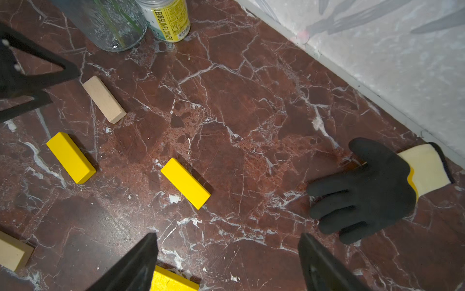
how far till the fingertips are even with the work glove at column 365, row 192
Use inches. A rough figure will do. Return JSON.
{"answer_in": 6}

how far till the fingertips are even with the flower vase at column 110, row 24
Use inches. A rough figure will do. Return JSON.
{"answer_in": 11}

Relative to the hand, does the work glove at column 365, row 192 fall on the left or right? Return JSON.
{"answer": "right"}

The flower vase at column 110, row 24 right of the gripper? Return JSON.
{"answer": false}

